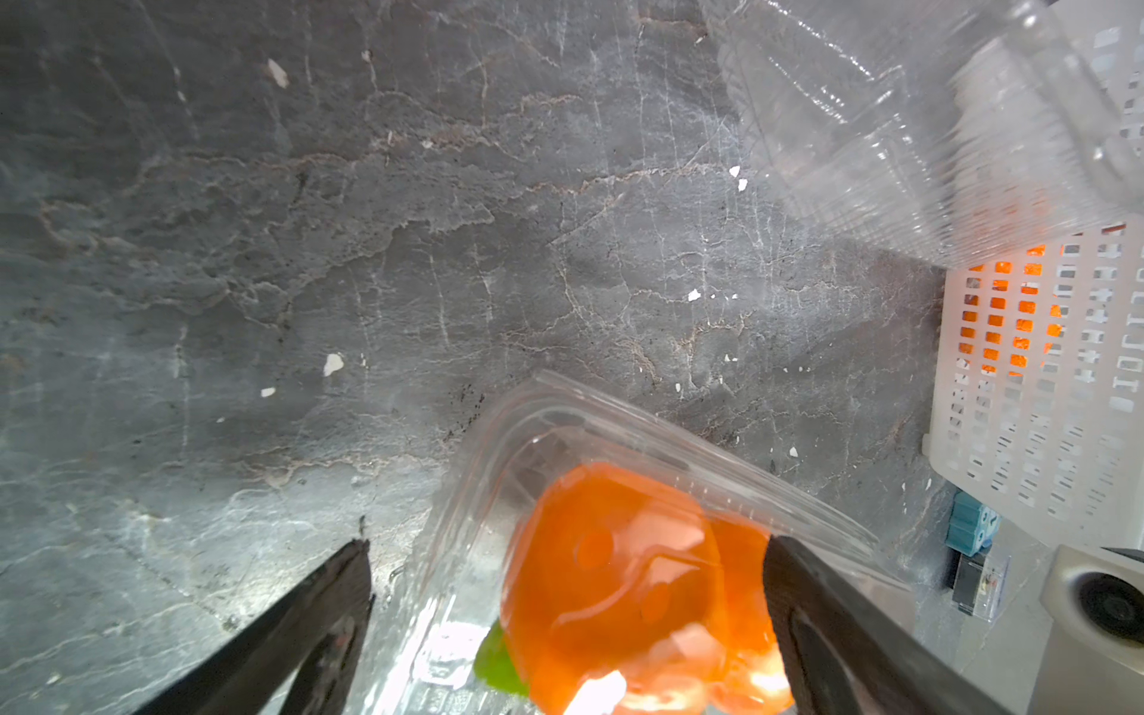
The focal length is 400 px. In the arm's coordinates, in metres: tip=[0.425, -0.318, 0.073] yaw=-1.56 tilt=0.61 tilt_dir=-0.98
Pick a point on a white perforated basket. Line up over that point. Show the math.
White perforated basket: pixel (1038, 395)
Going straight down, the gripper lands at: (494, 474)
Gap right in the picture ≈ 0.311 m
Gap up in the picture ≈ -0.002 m
Picture right, in the arm's axes = (cos(yaw), sin(yaw)) = (cos(-1.56), sin(-1.56)) = (0.011, -1.000)
Picture up, in the arm's axes = (-sin(yaw), cos(yaw)) = (1.000, 0.011)
Move = gap right * picture right + gap up * picture up = 0.311 * (0.011, -1.000) + (-0.002) * (1.000, 0.011) = (0.001, -0.311) m
Goal = tip + move = (0.425, -0.318) + (0.001, -0.311) = (0.426, -0.629) m
Length of the move = sqrt(0.001^2 + (-0.311)^2) = 0.311 m
Lined up before moving (within 0.02 m)? 0.311 >= 0.02, so no
